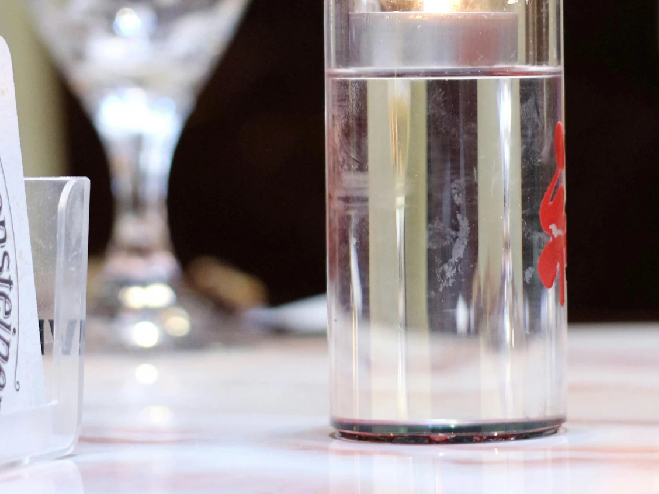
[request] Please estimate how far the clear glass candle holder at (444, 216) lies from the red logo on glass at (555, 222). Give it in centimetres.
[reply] 2.9
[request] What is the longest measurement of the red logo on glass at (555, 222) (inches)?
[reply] 1.6
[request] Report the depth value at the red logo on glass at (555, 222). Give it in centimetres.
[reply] 62.6
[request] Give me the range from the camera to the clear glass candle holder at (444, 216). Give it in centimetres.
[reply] 61.0
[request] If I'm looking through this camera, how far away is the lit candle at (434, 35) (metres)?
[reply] 0.615
